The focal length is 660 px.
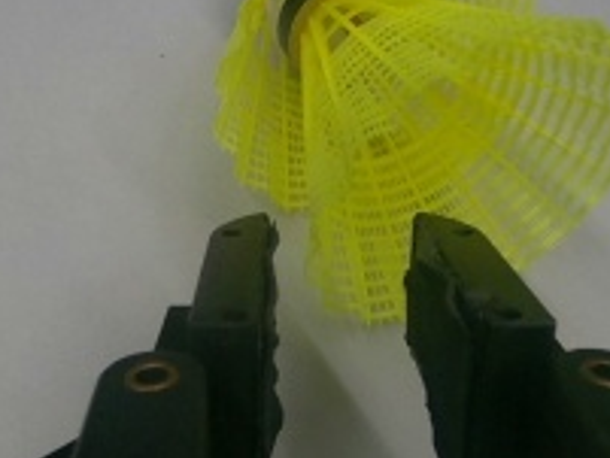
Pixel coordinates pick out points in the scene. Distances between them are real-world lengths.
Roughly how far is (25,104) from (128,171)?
0.031m

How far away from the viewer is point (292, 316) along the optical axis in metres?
0.131

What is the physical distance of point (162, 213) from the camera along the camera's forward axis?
0.457 feet

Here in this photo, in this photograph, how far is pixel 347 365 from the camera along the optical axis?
0.417ft

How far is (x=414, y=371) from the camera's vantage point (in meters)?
0.128

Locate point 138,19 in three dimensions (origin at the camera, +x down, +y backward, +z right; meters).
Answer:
(-0.054, -0.170, -0.044)

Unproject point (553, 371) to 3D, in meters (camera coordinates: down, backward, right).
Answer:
(0.015, -0.071, 0.026)

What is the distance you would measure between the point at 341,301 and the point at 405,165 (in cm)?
3.3

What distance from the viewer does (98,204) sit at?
138mm

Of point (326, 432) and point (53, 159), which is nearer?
point (326, 432)

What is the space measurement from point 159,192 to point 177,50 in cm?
4.4

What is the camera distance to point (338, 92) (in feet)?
0.380

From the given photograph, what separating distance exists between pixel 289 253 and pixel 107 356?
4.2 cm

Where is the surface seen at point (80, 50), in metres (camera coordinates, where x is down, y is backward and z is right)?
(-0.044, -0.161, -0.056)

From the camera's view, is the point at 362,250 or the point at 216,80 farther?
the point at 216,80

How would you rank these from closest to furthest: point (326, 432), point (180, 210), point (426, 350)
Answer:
point (426, 350) < point (326, 432) < point (180, 210)

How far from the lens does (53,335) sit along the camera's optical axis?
4.81 inches

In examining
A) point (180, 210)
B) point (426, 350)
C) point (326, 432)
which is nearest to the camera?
point (426, 350)

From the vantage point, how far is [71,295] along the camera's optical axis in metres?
0.127

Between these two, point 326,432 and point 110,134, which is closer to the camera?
point 326,432

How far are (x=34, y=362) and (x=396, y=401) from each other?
2.64 inches

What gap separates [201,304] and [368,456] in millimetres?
57

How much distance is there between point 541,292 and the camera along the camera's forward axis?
142mm
